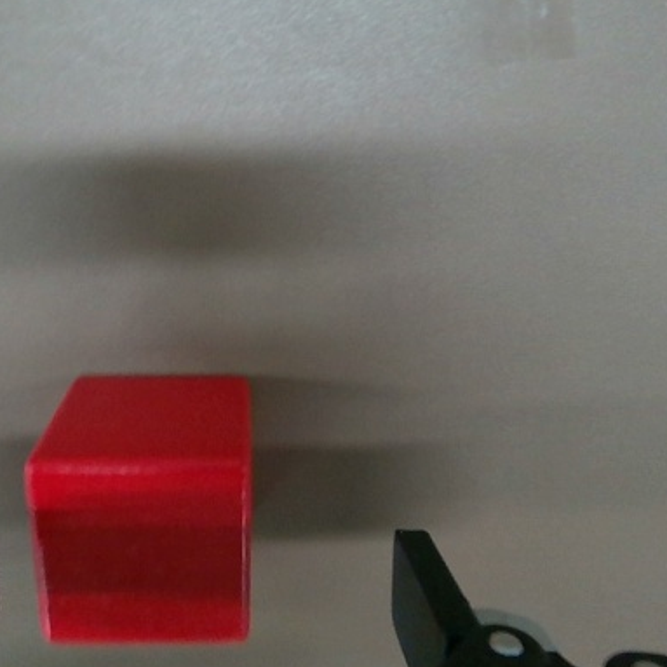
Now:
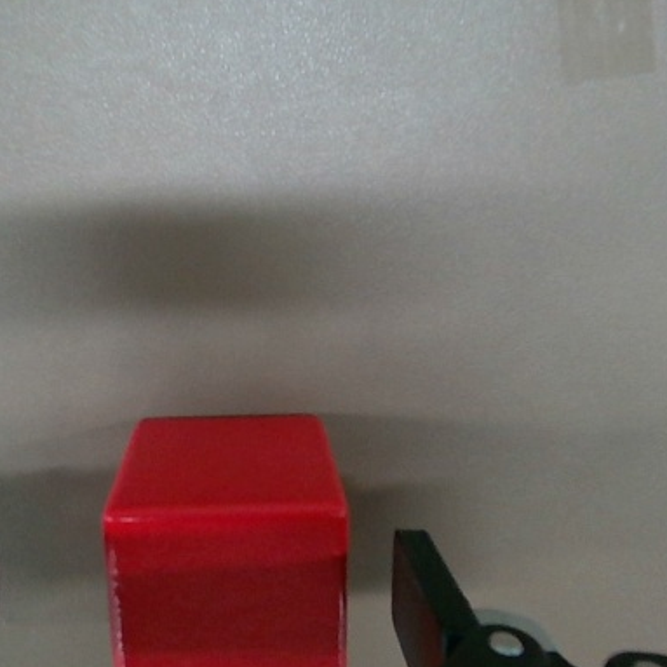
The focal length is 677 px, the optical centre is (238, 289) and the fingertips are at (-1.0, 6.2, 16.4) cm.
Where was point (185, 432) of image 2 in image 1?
[117, 389]
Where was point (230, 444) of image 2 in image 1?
[160, 400]
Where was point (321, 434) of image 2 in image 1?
[243, 395]
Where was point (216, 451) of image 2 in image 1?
[145, 407]
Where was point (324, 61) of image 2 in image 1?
[253, 39]
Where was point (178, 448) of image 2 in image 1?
[108, 404]
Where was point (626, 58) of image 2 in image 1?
[546, 43]
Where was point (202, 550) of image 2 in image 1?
[116, 498]
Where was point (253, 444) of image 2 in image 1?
[182, 400]
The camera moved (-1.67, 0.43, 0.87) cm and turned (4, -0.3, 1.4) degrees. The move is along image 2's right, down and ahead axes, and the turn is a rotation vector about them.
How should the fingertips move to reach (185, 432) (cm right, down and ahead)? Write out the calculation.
In image 1: (117, 389)
Lens distortion: small
Without the rotation = (117, 389) rotated by (-4, 0.3, -1.4) degrees = (122, 441)
Shift in x = 122 - 185 = -63 px
Pixels from centre = 122 - 238 = -116 px
Depth = (focal length * move right - pixels from centre * move ahead) / shift = (677 * (-1.67) - (-116) * 0.87) / (-63) = (-1130.59 - (-100.92)) / (-63) = -1029.67 / (-63) = 16.3 cm
Right of the camera = (x - centre x) * depth / focal length = (185 - 238) * 16.3 / 677 = -1.3 cm
Down from the camera = (y - centre y) * depth / focal length = (432 - 289) * 16.3 / 677 = 3.4 cm
From the fingertips = (right, down, depth) - fingertips = (-1.3, 3.4, 16.3) - (-1.0, 6.2, 16.4) = (-0.3, -2.8, -0.1) cm
Between the fingers? no
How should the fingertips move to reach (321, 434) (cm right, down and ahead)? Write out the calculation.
In image 1: (243, 395)
Lens distortion: small
Without the rotation = (243, 395) rotated by (-4, 0.3, -1.4) degrees = (250, 444)
Shift in x = 250 - 321 = -71 px
Pixels from centre = 250 - 238 = 12 px
Depth = (focal length * move right - pixels from centre * move ahead) / shift = (677 * (-1.67) - 12 * 0.87) / (-71) = (-1130.59 - 10.44) / (-71) = -1141.03 / (-71) = 16.1 cm
Right of the camera = (x - centre x) * depth / focal length = (321 - 238) * 16.1 / 677 = 2.0 cm
Down from the camera = (y - centre y) * depth / focal length = (434 - 289) * 16.1 / 677 = 3.4 cm
From the fingertips = (right, down, depth) - fingertips = (2.0, 3.4, 16.1) - (-1.0, 6.2, 16.4) = (3.0, -2.8, -0.3) cm
Between the fingers? no
